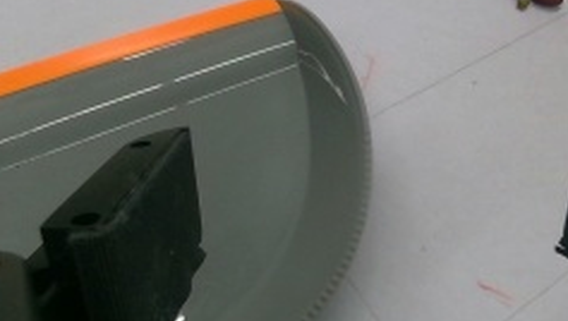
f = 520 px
The distance between the lens and point (490, 195) is 0.19m.
Point (276, 15) sits deeper in the scene than point (17, 188), by 0.04m.
From the camera's viewpoint, the closer of point (511, 286) and the grey dustpan near (87, 152) is point (511, 286).
